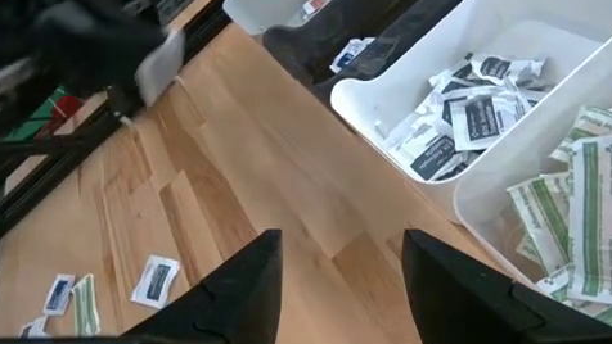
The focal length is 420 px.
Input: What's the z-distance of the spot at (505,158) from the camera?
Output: About 9.4 in.
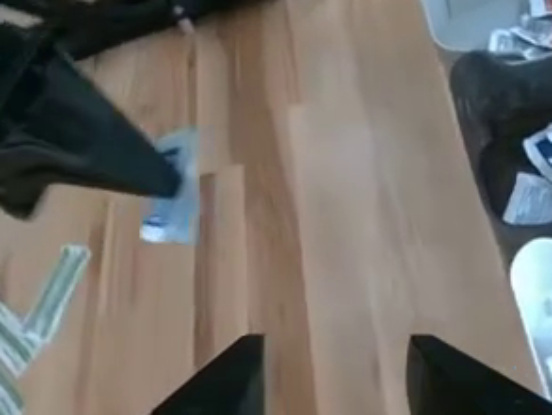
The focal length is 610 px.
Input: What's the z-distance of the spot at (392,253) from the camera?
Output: About 16.6 in.
